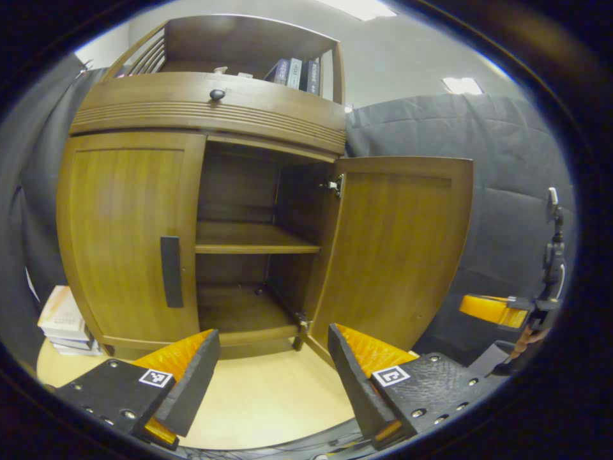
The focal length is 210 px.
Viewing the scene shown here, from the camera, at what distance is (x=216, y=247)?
36.4cm

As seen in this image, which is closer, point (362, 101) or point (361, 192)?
point (361, 192)

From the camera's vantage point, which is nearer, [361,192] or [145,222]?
[145,222]

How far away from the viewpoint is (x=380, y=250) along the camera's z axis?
1.177ft

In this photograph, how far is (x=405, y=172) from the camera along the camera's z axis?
1.002 ft

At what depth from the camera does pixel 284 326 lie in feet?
1.857

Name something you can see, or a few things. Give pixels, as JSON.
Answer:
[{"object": "worktop", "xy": [260, 402]}]

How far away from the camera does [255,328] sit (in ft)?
1.747

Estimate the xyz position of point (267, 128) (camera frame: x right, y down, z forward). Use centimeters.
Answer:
(-6.8, -22.4, 34.7)

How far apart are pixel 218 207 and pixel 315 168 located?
15.46 inches

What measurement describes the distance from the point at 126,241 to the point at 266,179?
1.908 feet

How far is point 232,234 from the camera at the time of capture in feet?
1.653

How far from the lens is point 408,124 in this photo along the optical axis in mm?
852

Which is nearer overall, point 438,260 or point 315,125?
point 438,260

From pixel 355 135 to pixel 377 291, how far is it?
46.50 inches

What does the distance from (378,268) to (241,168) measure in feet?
1.975

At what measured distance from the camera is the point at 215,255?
0.740m

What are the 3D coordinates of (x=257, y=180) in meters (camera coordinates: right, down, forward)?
(-0.181, -0.216, 0.740)
